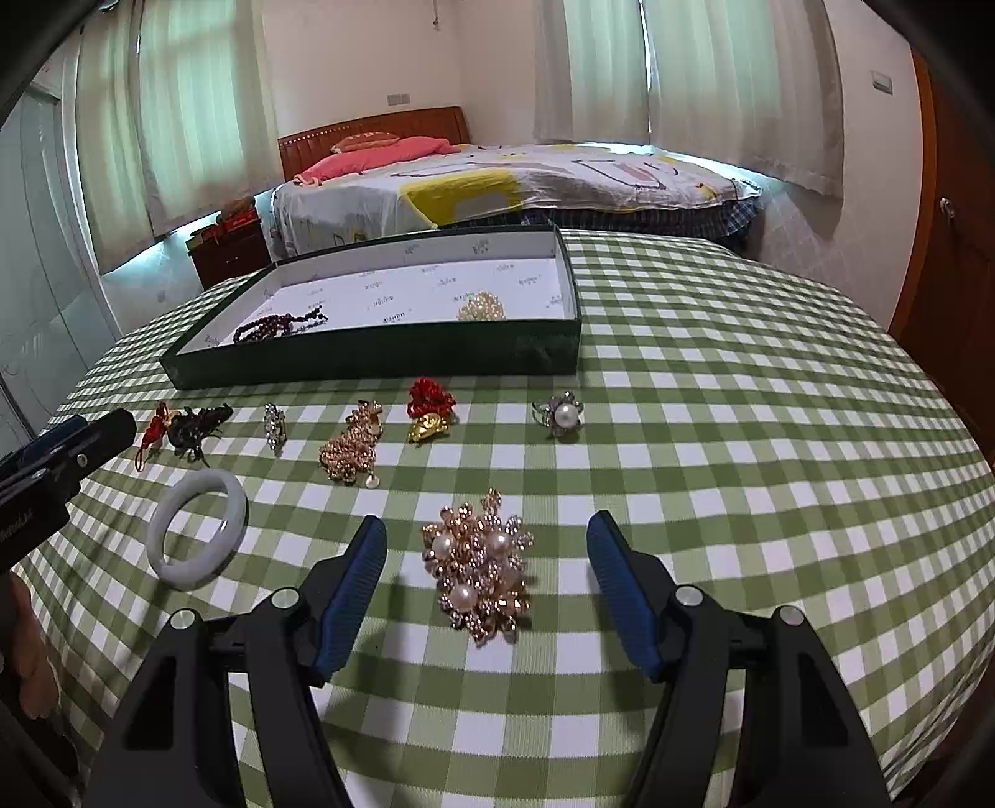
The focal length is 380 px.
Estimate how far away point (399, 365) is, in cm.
21.8
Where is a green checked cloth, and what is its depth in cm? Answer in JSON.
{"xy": [762, 441], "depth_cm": 15.7}
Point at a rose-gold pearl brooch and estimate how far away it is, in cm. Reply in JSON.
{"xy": [474, 559], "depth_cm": 11.9}
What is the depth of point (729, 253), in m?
0.440
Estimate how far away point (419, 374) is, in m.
0.222
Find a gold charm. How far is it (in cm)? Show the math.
Location: (430, 424)
Endpoints: (409, 433), (445, 419)
Size in the image = √((445 - 409)² + (433 - 419)²) = 39 px
True size ≈ 1.9 cm
Distance from the camera = focal length · true size / size in the image = 380 · 1.9 / 39 = 18.5 cm
